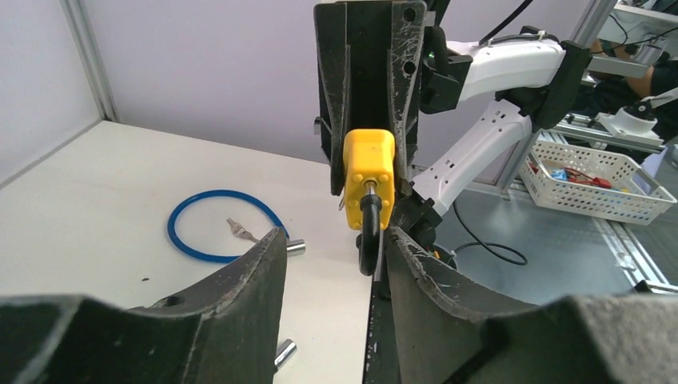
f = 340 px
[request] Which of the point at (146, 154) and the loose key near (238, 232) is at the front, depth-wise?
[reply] the loose key near (238, 232)
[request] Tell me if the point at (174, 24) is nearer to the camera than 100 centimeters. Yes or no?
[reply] yes
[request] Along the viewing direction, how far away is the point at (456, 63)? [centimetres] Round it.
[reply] 34 centimeters
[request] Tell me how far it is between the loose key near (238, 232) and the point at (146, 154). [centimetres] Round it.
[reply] 33 centimeters
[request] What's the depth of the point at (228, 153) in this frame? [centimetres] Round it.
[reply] 81 centimeters
